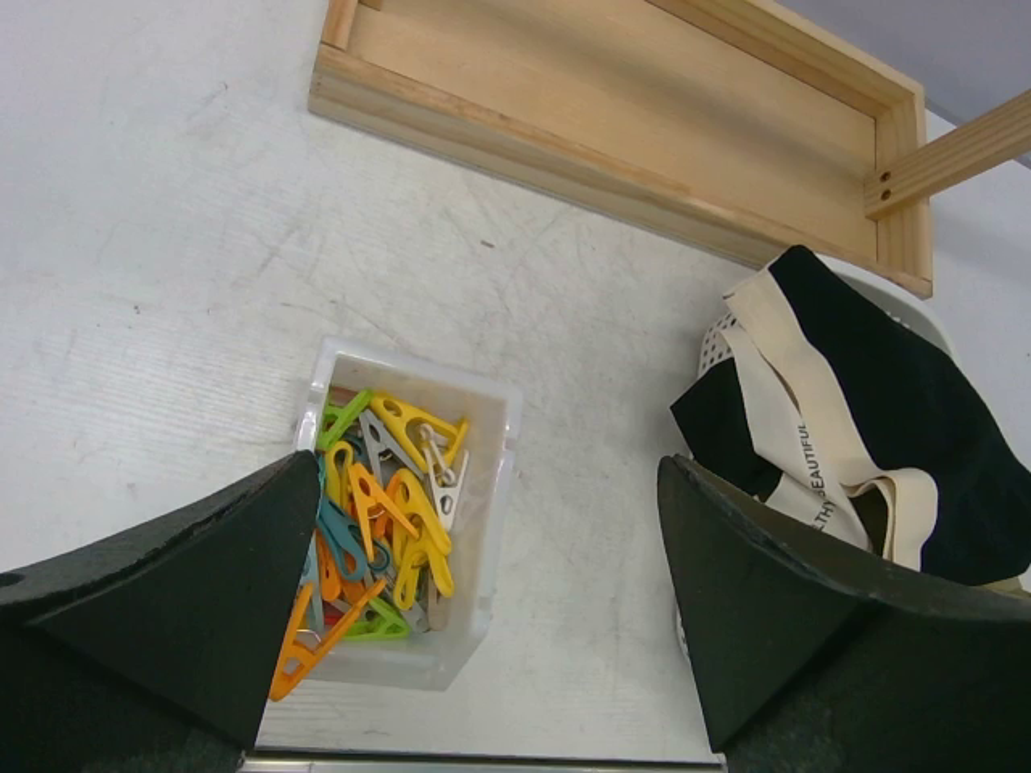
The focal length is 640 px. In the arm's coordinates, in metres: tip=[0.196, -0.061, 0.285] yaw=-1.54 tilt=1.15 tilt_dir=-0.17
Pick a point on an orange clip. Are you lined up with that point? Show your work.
Orange clip: pixel (313, 656)
Where the gripper would land if lowered straight down: (338, 506)
Offset right in the picture ~ -0.011 m
Offset up in the picture ~ -0.077 m
Picture right, in the arm's axes = (cos(yaw), sin(yaw)) = (cos(-1.54), sin(-1.54)) = (0.031, -1.000)
Picture up, in the arm's axes = (-sin(yaw), cos(yaw)) = (1.000, 0.031)
Move = offset right * picture right + offset up * picture up = -0.011 * (0.031, -1.000) + (-0.077) * (1.000, 0.031) = (-0.077, 0.009) m
New position = tip + move = (0.196, -0.061) + (-0.077, 0.009) = (0.119, -0.052) m
Length of the move = sqrt((-0.077)**2 + 0.009**2) = 0.078 m
Lined up (within 0.02 m)? 0.078 >= 0.02, so no
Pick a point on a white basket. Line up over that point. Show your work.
White basket: pixel (424, 661)
Where the gripper would land if lowered straight down: (338, 506)
Offset right in the picture ~ 0.051 m
Offset up in the picture ~ -0.085 m
Picture right, in the arm's axes = (cos(yaw), sin(yaw)) = (cos(-1.54), sin(-1.54)) = (0.031, -1.000)
Picture up, in the arm's axes = (-sin(yaw), cos(yaw)) = (1.000, 0.031)
Move = offset right * picture right + offset up * picture up = 0.051 * (0.031, -1.000) + (-0.085) * (1.000, 0.031) = (-0.083, -0.054) m
New position = tip + move = (0.196, -0.061) + (-0.083, -0.054) = (0.113, -0.115) m
Length of the move = sqrt((-0.083)**2 + (-0.054)**2) = 0.099 m
Lined up already (within 0.02 m)? 0.099 >= 0.02, so no
